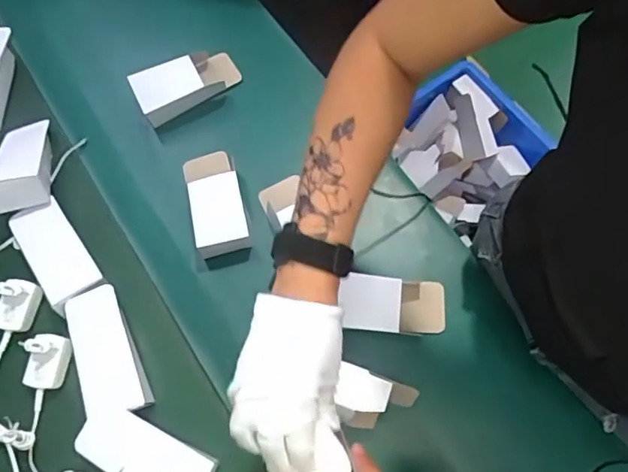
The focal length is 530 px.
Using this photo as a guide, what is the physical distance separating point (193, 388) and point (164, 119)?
14.06 inches

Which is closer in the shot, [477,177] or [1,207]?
[1,207]

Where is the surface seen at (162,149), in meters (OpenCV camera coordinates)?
(-0.210, -0.119, 0.735)

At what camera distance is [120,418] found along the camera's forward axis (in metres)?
0.570

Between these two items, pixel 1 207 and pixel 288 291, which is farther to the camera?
pixel 1 207

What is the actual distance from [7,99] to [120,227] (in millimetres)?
265

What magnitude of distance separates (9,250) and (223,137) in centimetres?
32.1

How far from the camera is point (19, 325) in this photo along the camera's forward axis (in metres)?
0.639

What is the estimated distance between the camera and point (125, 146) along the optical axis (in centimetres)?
74.0

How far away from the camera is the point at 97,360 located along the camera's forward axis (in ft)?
1.943

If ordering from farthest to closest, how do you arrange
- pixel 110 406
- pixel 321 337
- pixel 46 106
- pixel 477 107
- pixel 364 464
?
pixel 477 107
pixel 46 106
pixel 110 406
pixel 364 464
pixel 321 337

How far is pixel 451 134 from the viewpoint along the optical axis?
1.227 metres

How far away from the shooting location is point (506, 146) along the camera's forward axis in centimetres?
118.4

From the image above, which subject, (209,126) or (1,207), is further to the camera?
(209,126)

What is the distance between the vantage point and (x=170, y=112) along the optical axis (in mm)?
718

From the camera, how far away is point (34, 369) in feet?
2.023

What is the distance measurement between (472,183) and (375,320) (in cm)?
71.2

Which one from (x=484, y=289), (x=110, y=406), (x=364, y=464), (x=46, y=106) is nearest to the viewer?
(x=364, y=464)

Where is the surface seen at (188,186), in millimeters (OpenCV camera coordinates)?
(-155, -62, 659)

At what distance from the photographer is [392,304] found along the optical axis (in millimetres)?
597

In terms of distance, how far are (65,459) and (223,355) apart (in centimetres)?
20.5

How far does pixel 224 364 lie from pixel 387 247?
0.249 metres

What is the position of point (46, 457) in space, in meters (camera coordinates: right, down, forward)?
(-0.299, 0.248, 0.595)
